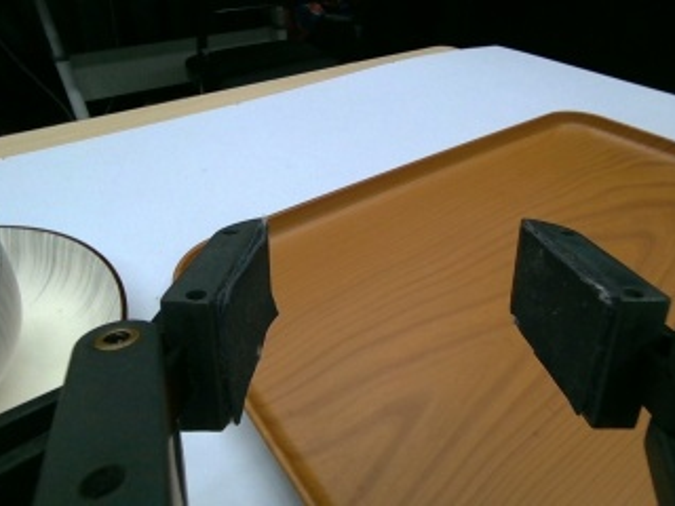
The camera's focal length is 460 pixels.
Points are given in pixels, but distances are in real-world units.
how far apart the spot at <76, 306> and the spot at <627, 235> Approximately 30.5 cm.
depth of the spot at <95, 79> Approximately 149.9 cm.
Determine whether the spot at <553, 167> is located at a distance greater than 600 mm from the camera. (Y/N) N.
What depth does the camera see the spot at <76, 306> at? Approximately 22.1 cm.
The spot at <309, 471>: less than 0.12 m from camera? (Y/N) N.
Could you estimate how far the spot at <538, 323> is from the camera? Approximately 9.5 cm.
